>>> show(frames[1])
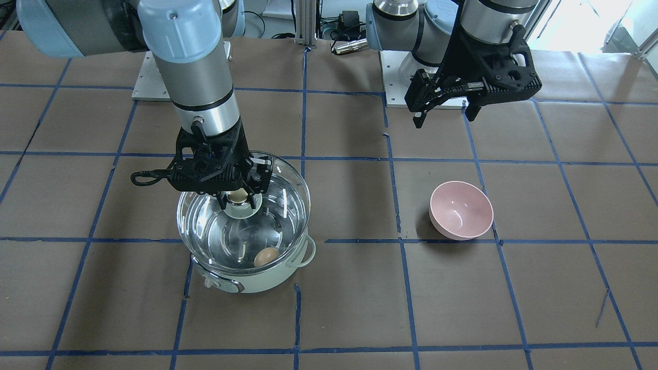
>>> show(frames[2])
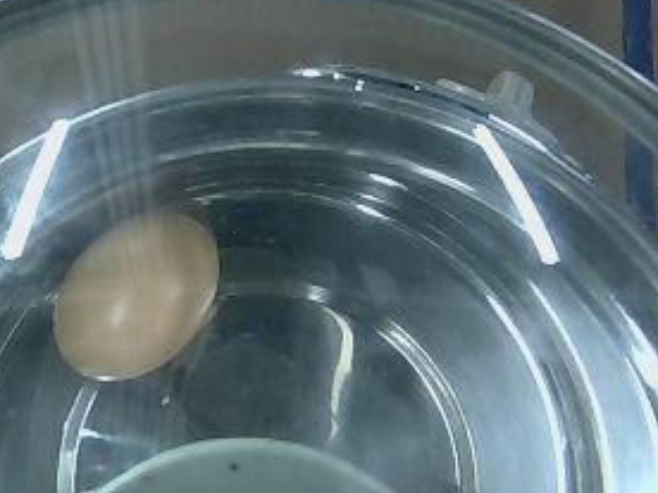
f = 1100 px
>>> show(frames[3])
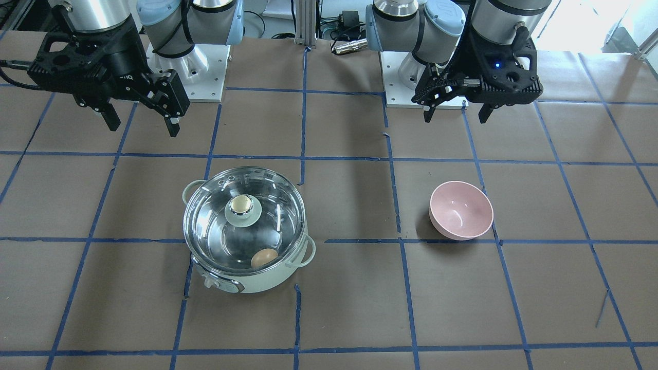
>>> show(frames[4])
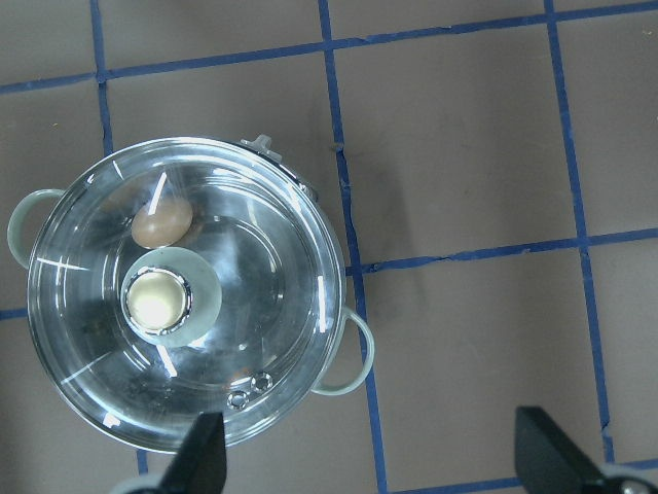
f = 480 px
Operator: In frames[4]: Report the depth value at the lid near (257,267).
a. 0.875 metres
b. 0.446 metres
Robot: b. 0.446 metres
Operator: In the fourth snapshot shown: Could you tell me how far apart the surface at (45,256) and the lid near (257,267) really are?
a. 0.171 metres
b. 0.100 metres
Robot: a. 0.171 metres
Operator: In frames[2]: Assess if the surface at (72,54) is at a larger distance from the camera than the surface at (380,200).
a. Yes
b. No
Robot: b. No
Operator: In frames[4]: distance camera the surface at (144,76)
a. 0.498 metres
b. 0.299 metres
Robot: a. 0.498 metres
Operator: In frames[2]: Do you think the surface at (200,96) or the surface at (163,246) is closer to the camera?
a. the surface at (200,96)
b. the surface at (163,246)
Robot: a. the surface at (200,96)
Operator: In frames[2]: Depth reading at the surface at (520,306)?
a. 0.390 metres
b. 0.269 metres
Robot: b. 0.269 metres
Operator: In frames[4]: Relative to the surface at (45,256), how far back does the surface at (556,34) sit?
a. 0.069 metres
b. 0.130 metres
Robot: b. 0.130 metres
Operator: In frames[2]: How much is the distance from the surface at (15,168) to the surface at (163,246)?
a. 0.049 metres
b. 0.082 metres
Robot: a. 0.049 metres
